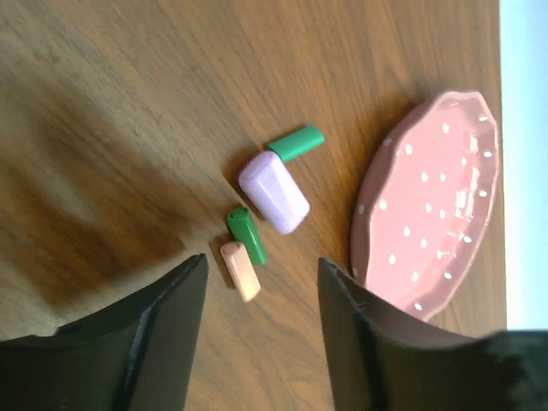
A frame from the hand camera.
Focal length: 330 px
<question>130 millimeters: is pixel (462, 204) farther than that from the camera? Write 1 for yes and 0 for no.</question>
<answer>1</answer>
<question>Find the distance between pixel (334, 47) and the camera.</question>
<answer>Around 18.2 centimeters.</answer>
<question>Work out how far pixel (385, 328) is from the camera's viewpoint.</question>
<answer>Around 7.3 centimeters.</answer>
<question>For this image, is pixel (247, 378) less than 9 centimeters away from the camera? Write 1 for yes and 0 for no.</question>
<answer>0</answer>
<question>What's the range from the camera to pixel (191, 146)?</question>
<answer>Around 14.6 centimeters.</answer>
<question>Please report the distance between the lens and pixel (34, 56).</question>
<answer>Around 10.6 centimeters.</answer>
